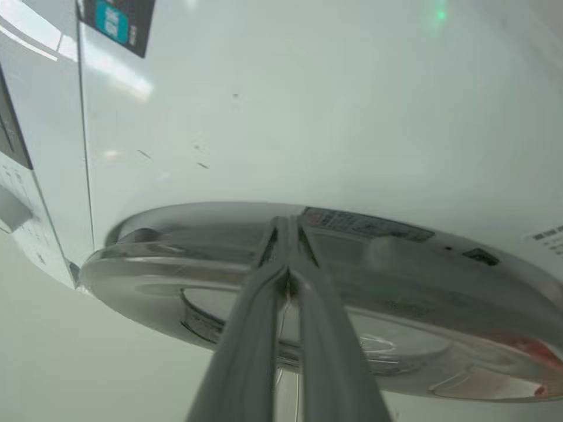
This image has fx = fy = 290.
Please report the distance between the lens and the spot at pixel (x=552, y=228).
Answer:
13.9cm
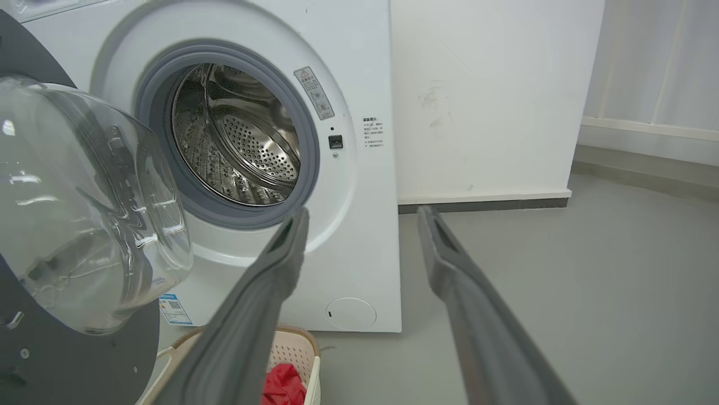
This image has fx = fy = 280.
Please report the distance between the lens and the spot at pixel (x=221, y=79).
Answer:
80.5cm
